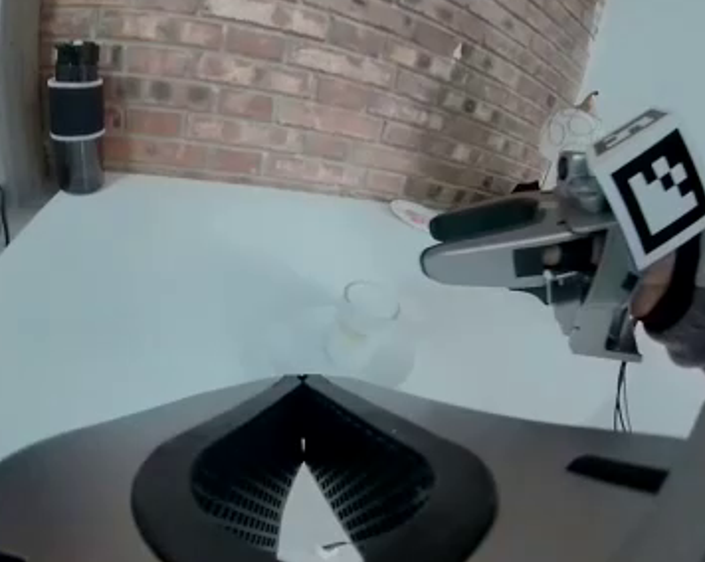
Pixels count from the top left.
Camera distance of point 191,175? Roughly 53.1 cm.
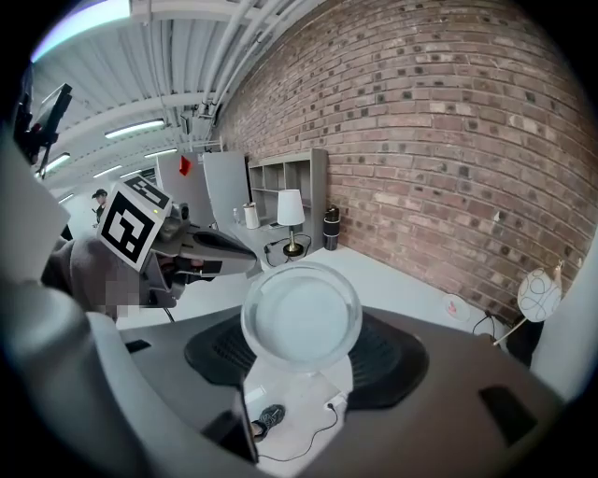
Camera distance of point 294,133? Roughly 88.3 cm.
